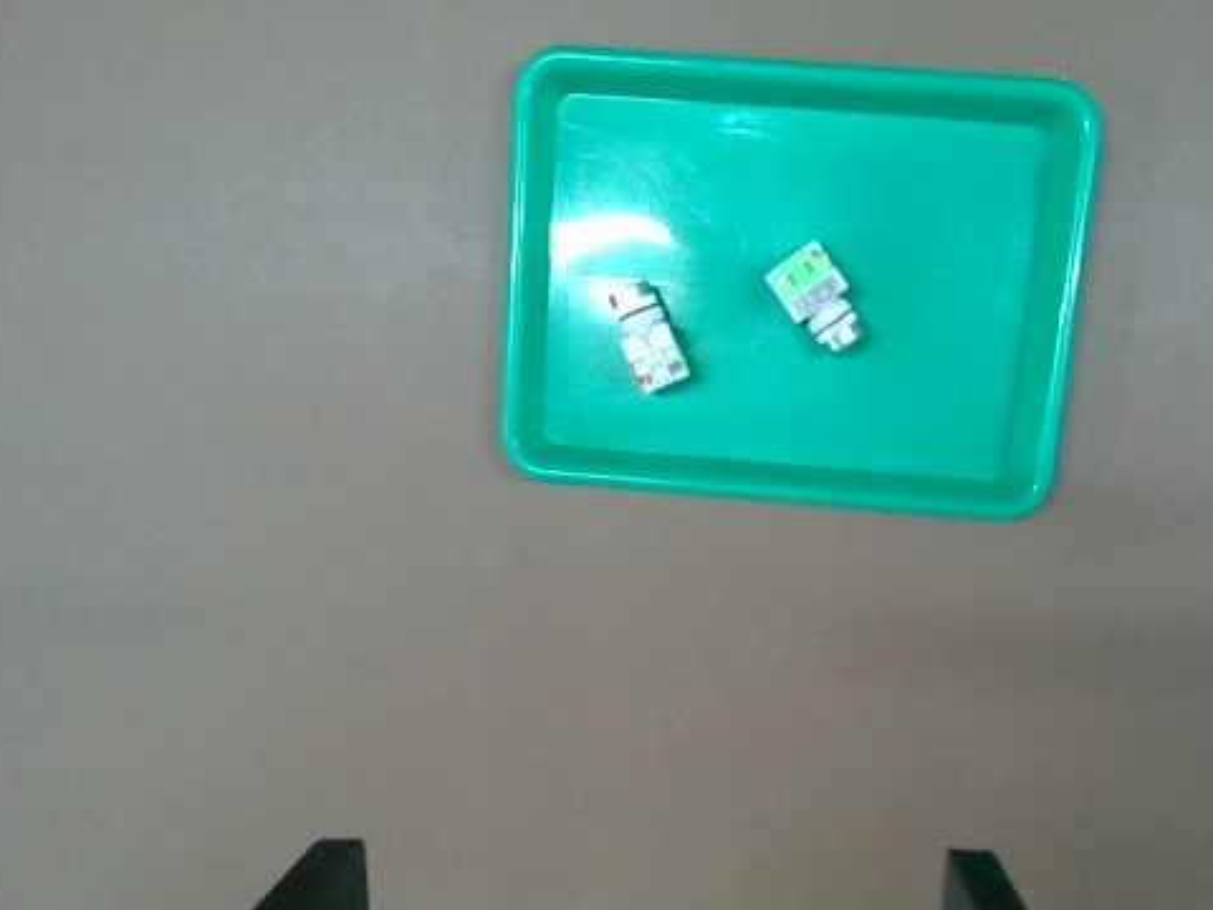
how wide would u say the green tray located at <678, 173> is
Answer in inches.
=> 13.2 in
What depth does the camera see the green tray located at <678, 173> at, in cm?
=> 59.1 cm
